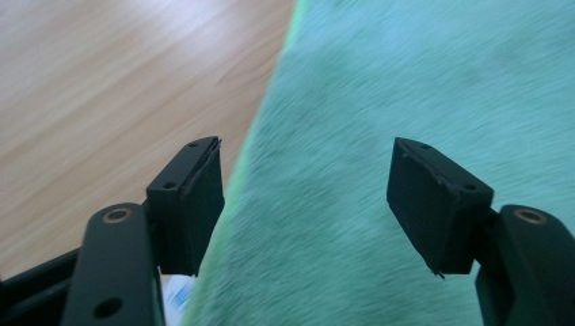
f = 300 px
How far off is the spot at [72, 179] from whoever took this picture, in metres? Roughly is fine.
0.16 metres
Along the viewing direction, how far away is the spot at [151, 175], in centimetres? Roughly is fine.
15 centimetres
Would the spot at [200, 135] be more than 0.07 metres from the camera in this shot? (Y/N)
Y
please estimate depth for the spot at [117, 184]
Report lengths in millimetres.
152 millimetres
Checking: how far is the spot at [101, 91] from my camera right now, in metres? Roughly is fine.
0.18 metres
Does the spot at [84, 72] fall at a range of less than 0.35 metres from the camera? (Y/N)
Y
